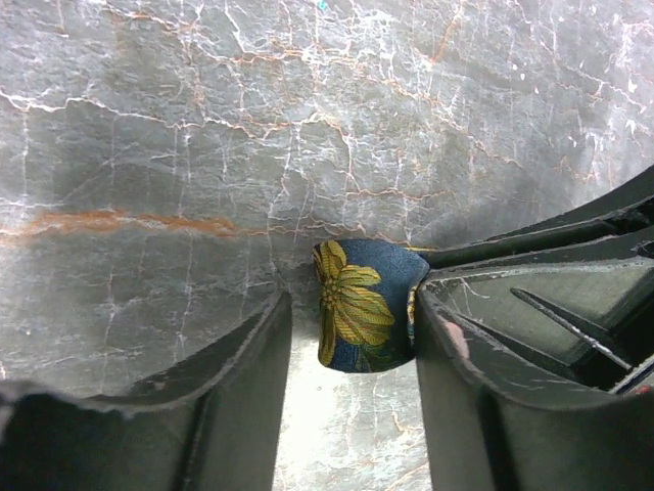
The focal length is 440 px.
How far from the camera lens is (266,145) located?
147 mm

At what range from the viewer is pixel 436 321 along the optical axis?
112mm

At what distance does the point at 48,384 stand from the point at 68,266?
0.105 feet

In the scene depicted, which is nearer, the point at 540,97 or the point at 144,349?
the point at 144,349

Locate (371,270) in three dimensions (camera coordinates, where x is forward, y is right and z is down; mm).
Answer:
(143, 15, 8)

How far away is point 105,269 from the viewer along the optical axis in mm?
126

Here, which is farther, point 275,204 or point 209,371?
point 275,204

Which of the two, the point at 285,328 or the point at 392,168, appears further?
the point at 392,168

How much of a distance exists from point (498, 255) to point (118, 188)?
133mm

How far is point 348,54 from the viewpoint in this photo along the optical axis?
0.159 m

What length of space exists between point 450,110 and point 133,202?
13.2 centimetres

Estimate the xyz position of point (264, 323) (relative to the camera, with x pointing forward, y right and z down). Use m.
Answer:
(0.113, -0.016, 0.020)

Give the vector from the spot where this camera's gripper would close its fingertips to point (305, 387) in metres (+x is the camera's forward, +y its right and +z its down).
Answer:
(0.017, -0.016, 0.034)

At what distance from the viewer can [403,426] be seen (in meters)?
0.196

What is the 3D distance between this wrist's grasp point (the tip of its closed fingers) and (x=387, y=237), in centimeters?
4.0

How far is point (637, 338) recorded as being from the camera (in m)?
0.151

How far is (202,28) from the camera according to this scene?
13.2 cm

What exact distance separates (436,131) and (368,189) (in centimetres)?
4.4

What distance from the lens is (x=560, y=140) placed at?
0.771 ft

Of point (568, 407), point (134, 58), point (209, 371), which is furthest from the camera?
point (134, 58)

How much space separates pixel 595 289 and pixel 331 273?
0.095 metres

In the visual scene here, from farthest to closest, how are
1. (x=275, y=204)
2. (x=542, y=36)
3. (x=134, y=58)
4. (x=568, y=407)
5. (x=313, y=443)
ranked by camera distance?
(x=542, y=36), (x=313, y=443), (x=275, y=204), (x=134, y=58), (x=568, y=407)

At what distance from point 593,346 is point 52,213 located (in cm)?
17.7

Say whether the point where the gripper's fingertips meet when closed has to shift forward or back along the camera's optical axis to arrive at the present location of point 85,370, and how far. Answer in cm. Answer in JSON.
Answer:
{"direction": "back", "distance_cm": 2.2}

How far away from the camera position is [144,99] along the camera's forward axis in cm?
12.6

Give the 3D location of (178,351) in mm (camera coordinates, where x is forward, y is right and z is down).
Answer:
(140, -46, 33)

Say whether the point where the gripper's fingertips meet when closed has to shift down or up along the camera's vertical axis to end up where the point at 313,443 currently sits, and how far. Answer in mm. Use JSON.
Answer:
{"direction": "down", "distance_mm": 58}
